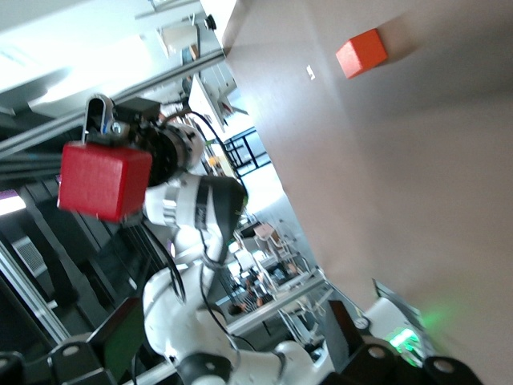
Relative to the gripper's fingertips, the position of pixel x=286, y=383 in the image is lower.
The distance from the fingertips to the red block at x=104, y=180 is 13.5 cm.
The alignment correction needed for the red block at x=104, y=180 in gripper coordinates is 9.9 cm to the left and 6.2 cm up.
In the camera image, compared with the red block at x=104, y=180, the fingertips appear lower.
